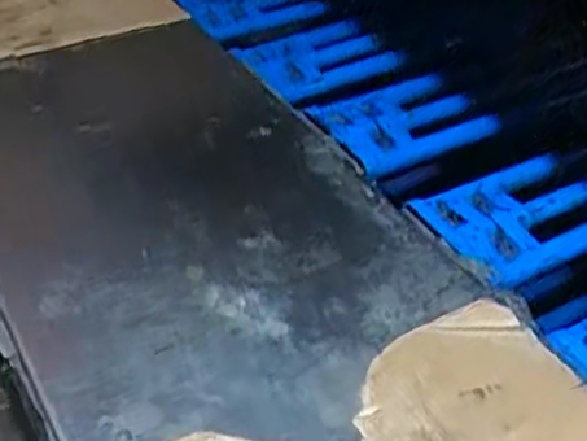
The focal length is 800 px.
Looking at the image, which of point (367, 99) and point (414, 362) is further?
point (367, 99)

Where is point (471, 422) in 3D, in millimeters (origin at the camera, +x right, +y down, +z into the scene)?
(86, 98, 386)

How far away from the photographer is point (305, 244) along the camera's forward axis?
483 mm

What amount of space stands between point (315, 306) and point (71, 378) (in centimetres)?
13.4

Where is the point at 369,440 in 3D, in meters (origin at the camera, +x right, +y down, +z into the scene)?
(0.036, 0.103, 0.374)

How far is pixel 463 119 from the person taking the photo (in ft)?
2.166

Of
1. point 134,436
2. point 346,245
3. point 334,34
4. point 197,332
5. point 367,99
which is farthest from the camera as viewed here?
point 334,34

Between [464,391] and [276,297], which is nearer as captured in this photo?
[464,391]

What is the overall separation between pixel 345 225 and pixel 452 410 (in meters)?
0.149

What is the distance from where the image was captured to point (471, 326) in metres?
0.427

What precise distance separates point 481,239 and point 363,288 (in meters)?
0.117

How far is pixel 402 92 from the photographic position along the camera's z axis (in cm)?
68.6

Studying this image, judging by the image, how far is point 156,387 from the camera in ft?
1.306

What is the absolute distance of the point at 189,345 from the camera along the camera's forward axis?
1.374 ft

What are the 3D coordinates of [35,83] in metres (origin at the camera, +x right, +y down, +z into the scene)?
(-0.215, -0.114, 0.672)

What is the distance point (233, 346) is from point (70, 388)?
0.084 meters

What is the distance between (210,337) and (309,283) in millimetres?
69

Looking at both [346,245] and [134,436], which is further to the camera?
[346,245]

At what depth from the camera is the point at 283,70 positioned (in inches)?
28.24

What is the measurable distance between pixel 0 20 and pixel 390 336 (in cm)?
46.8

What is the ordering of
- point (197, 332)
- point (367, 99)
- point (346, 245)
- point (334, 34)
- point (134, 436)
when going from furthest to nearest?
1. point (334, 34)
2. point (367, 99)
3. point (346, 245)
4. point (197, 332)
5. point (134, 436)

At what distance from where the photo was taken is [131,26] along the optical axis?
69.7 centimetres

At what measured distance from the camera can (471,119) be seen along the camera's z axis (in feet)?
2.162
